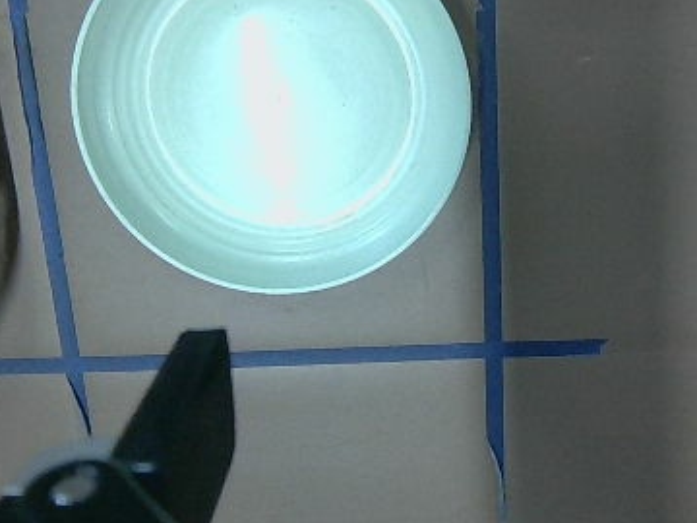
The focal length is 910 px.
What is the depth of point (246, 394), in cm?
51.9
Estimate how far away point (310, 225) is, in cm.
48.1
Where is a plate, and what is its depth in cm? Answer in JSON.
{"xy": [273, 95], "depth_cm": 46.4}
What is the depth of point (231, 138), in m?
0.470
